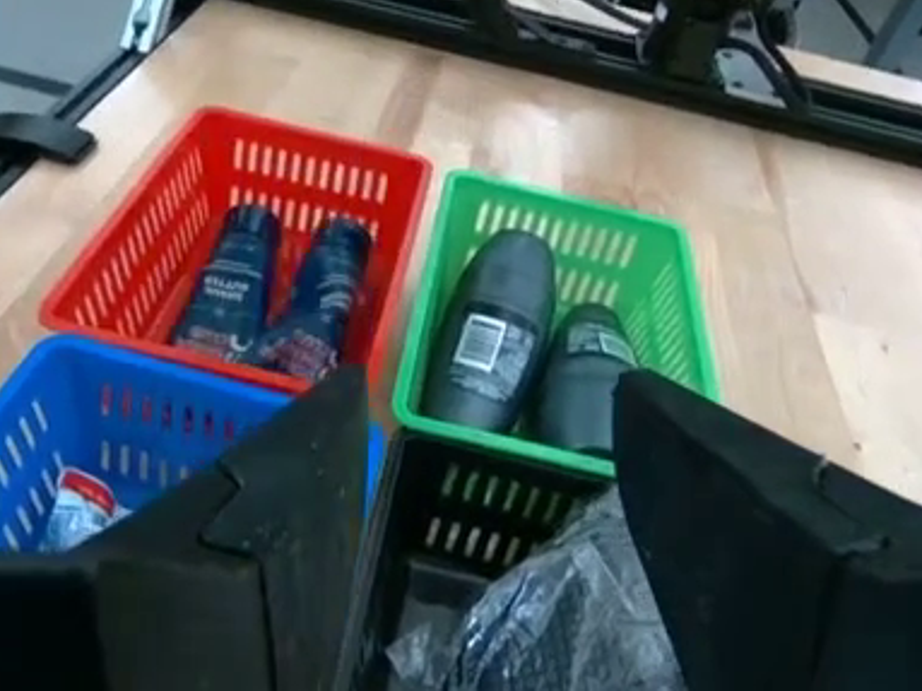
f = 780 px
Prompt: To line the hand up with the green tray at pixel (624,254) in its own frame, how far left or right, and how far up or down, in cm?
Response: 8.8 cm to the right, 7.1 cm down

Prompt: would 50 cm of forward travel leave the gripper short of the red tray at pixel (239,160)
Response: no

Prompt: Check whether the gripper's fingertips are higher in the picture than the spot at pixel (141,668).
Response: yes

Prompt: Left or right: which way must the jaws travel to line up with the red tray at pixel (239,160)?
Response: left

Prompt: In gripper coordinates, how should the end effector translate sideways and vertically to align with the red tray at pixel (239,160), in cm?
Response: 9.5 cm to the left, 3.2 cm down

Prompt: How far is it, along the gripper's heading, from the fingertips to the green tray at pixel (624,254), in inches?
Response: 9.8 in

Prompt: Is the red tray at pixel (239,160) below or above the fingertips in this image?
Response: above

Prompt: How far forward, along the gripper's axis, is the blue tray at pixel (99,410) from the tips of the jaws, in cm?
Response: 12.6 cm

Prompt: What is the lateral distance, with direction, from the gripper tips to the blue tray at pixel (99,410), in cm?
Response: 11.4 cm to the left

